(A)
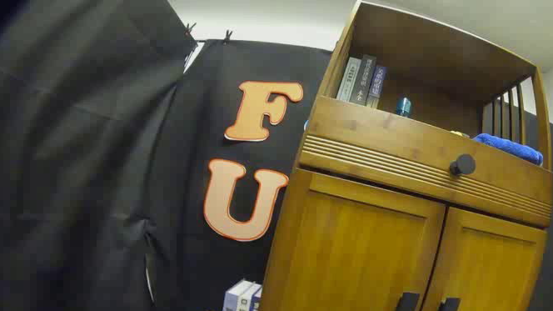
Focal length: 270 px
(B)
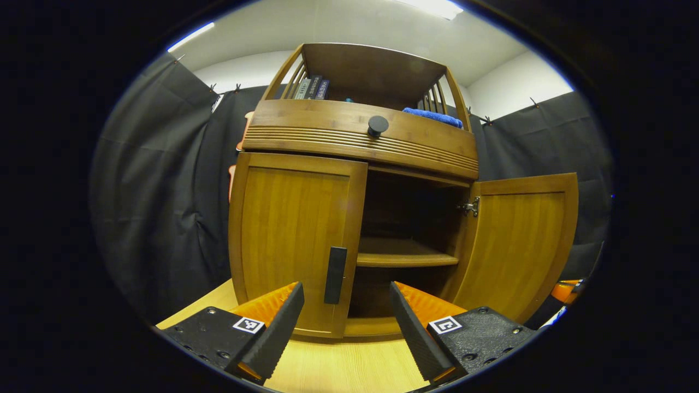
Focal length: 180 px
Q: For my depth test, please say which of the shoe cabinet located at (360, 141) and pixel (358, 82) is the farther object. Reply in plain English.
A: Between pixel (358, 82) and the shoe cabinet located at (360, 141), the one that lies farther from the camera is pixel (358, 82).
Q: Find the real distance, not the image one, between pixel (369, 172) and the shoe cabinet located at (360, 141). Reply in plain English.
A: The straight-line distance between pixel (369, 172) and the shoe cabinet located at (360, 141) is 8 cm.
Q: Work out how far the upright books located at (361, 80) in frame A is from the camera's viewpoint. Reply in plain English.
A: In camera coordinates, the upright books located at (361, 80) in frame A has a depth of 68 cm.
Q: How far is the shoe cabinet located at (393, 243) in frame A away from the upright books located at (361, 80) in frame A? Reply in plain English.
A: The actual distance between the shoe cabinet located at (393, 243) in frame A and the upright books located at (361, 80) in frame A is close to 50 cm.
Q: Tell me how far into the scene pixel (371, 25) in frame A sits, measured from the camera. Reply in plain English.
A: From where the picture was taken, pixel (371, 25) in frame A is about 70 cm away.
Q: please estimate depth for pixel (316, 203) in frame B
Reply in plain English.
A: The camera is separated from pixel (316, 203) in frame B by 33 cm.
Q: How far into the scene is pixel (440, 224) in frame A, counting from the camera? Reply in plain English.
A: Seen from the camera, pixel (440, 224) in frame A lies at a depth of 38 cm.
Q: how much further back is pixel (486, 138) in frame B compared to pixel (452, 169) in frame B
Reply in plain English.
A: From the camera, pixel (486, 138) in frame B is more distant than pixel (452, 169) in frame B by 54 cm.
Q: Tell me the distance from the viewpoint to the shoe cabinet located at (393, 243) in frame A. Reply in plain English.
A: The range from the camera to the shoe cabinet located at (393, 243) in frame A is 39 cm.
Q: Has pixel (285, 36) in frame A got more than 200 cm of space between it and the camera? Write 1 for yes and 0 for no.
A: 0
